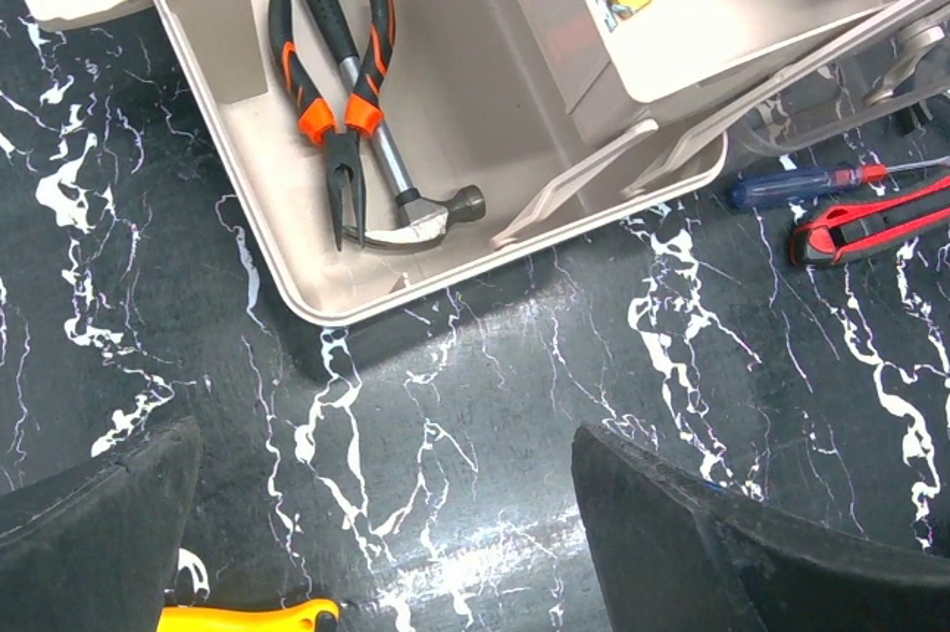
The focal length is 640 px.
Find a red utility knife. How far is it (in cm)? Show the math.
Pixel: (852, 231)
Opposite edges: (886, 199), (898, 244)
Size in the image = sqrt((898 - 886)**2 + (244 - 199)**2) = 47 px
Actual size ~ 3.1 cm
Distance = focal length * actual size / size in the image = 640 * 3.1 / 47 = 42.2 cm
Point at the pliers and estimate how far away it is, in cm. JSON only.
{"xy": [337, 140], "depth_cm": 35.0}
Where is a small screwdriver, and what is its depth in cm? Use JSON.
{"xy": [761, 191], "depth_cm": 39.4}
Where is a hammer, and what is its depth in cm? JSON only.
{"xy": [424, 213], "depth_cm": 35.7}
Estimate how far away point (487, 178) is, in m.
0.383
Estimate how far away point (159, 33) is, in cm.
37.4
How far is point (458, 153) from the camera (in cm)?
38.2
